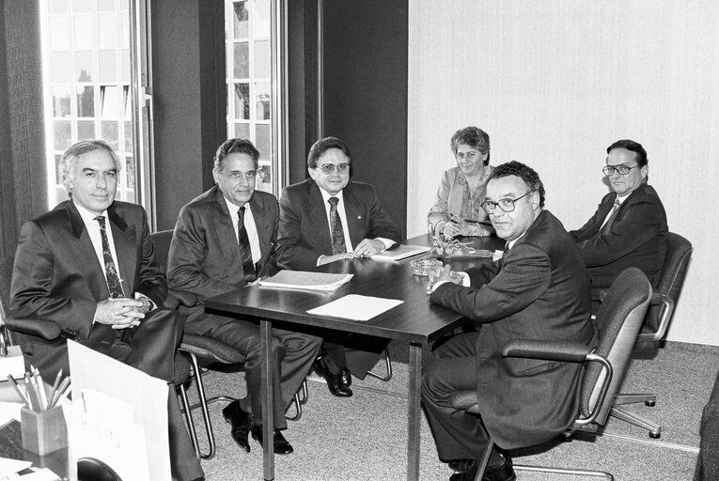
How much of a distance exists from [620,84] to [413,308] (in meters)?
3.43

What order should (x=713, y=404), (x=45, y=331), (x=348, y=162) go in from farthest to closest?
(x=348, y=162)
(x=45, y=331)
(x=713, y=404)

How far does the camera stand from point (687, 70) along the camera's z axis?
18.7 feet

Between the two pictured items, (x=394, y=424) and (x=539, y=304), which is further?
(x=394, y=424)

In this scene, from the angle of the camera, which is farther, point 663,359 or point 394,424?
point 663,359

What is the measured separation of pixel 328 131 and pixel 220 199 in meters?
2.60

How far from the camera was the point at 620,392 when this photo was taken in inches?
194

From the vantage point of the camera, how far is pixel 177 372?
360cm

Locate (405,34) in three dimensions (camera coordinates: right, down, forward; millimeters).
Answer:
(389, -1742, 6652)

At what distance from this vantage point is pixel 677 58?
5734 millimetres

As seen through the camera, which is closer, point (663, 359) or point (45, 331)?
point (45, 331)

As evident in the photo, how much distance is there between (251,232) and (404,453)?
4.88 ft

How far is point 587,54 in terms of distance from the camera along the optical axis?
6.00m

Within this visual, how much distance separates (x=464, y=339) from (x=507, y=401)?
945 mm

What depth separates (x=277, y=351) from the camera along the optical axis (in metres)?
3.85

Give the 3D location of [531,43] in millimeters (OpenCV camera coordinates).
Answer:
(1348, -1543, 6176)

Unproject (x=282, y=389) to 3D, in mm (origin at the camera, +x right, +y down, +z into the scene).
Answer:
(-384, 743, 3930)

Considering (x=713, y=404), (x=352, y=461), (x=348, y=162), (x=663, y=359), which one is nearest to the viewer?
(x=713, y=404)

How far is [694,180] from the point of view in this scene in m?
5.78

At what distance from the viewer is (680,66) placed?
18.8 ft

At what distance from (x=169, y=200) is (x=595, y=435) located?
3.08m

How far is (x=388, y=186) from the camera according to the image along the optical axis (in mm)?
6793

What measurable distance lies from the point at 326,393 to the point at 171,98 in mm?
2214
